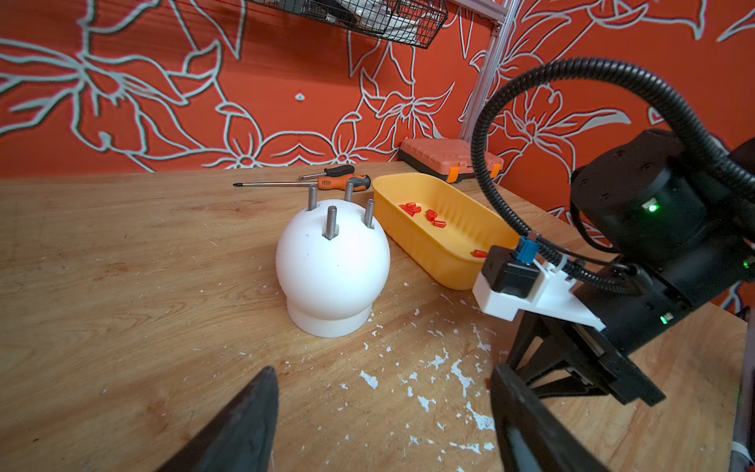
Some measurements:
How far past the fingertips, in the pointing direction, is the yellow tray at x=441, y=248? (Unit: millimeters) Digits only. 235
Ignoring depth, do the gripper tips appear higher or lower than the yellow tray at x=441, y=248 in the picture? lower
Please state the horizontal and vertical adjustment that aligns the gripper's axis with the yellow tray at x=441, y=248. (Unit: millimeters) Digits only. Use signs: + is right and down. [78, 90]
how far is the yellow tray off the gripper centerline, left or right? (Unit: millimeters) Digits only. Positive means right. 78
